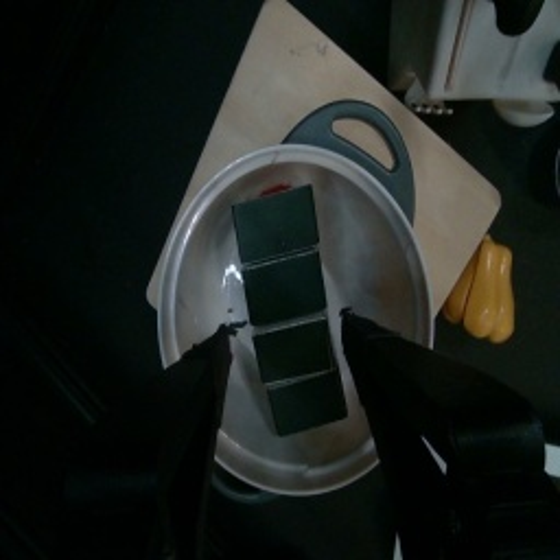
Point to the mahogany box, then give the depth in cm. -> I can't see the mahogany box here.
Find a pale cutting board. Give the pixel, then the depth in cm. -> [292, 62], 18 cm
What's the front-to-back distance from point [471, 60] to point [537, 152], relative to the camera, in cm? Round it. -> 9 cm.
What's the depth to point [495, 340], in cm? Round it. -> 27 cm.
